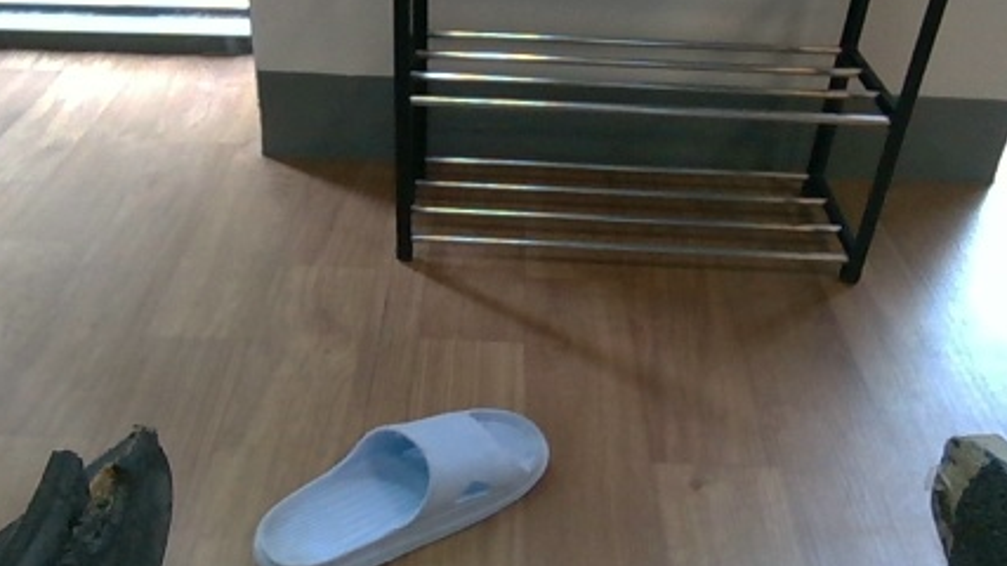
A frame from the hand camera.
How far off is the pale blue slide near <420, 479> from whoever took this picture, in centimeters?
~74.4 centimeters.
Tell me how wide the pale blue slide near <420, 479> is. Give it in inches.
~3.9 inches.
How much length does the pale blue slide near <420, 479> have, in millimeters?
~243 millimeters.
